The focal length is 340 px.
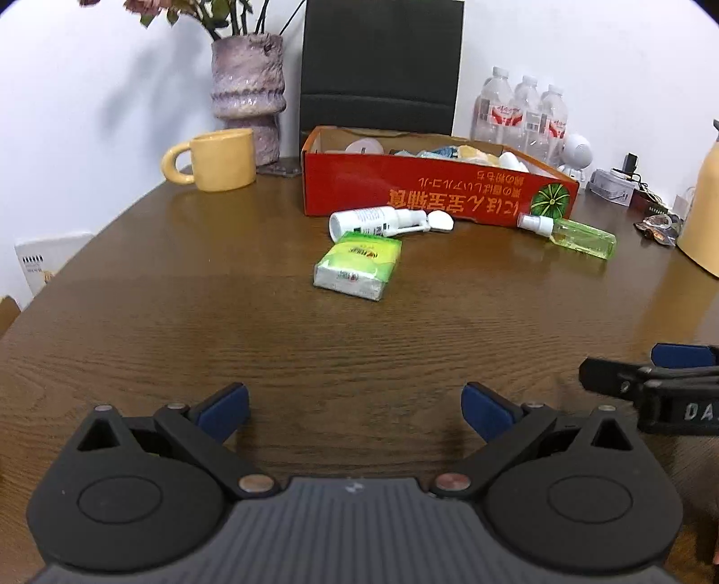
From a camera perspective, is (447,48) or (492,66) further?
(492,66)

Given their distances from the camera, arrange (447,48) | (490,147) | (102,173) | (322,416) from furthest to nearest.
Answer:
1. (102,173)
2. (490,147)
3. (447,48)
4. (322,416)

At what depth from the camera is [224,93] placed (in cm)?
43.0

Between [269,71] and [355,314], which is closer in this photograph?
[355,314]

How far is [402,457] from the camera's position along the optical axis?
0.137 meters

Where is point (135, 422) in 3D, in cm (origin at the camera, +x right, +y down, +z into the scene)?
(-6.6, 3.6, 8.1)

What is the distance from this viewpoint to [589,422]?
0.073 m

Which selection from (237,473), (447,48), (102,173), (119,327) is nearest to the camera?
(237,473)

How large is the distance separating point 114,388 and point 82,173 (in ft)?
2.510

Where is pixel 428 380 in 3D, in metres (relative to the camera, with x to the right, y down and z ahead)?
(0.039, 0.042, 0.175)

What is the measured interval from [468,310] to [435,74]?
1.388ft

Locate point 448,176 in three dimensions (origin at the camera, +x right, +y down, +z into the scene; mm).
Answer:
(94, -130, 319)

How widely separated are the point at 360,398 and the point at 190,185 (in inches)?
17.51

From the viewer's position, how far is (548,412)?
0.276 feet

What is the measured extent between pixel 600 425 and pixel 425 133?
0.526 metres

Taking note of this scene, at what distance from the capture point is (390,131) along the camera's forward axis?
19.21 inches

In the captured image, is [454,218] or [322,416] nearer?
[322,416]

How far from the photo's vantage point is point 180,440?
71 mm

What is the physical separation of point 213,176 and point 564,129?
2.199 ft

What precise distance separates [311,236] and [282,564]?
289 millimetres

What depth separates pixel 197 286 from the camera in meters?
0.235

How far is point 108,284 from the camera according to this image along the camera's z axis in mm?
233

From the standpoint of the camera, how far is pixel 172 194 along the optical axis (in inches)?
16.37
